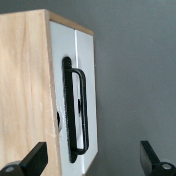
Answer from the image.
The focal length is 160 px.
Operator: Which is nearer to the camera, would you say: the surface at <129, 0> or the surface at <3, 27>?
Robot: The surface at <3, 27> is nearer.
Operator: What's the z-distance of the handle near <83, 110> from the camera? No need to be exact.
Robot: 29 cm or so.
Operator: hey which is further back, the surface at <61, 32> or the surface at <126, 46>
Robot: It's the surface at <126, 46>.
Operator: Along the viewing direction, how far away is the surface at <45, 171>? No need to be exact.
Robot: 28 cm.
Operator: please estimate depth for the surface at <42, 68>
No need to be exact.
Robot: Depth: 24 cm.
Operator: Compute the depth of the surface at <170, 79> in camera coordinates. No need to be exact.
Robot: Approximately 37 cm.
